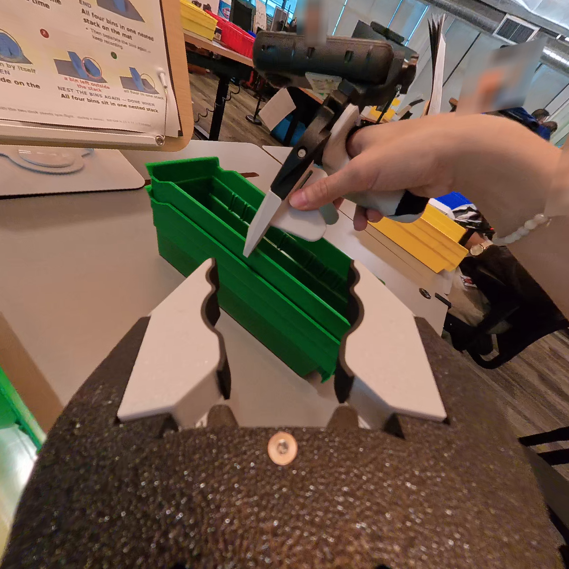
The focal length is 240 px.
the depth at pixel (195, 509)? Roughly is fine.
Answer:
0.04m
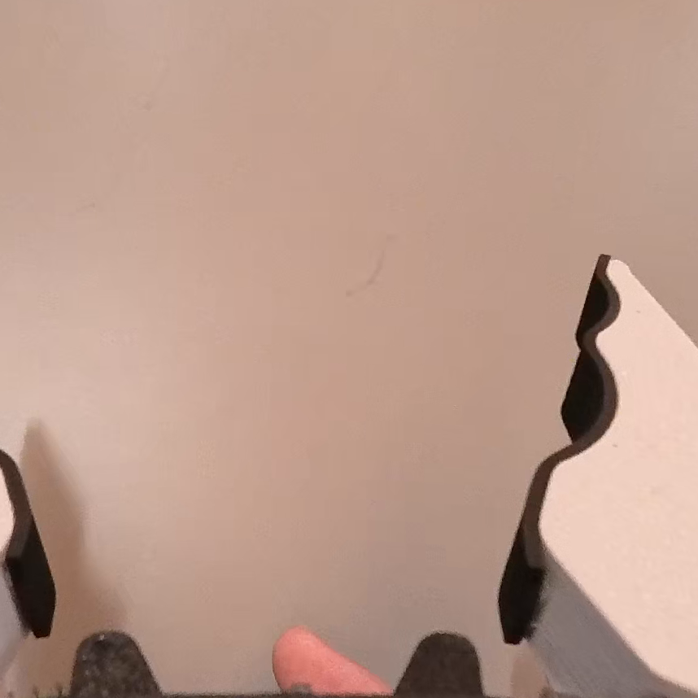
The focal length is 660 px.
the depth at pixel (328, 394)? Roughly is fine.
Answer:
0.20m
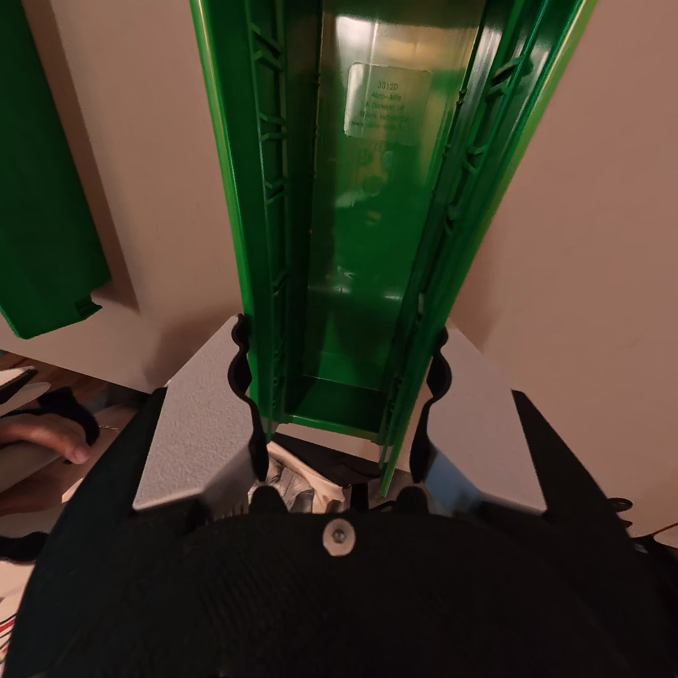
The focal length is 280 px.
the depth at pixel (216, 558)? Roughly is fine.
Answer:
0.05m
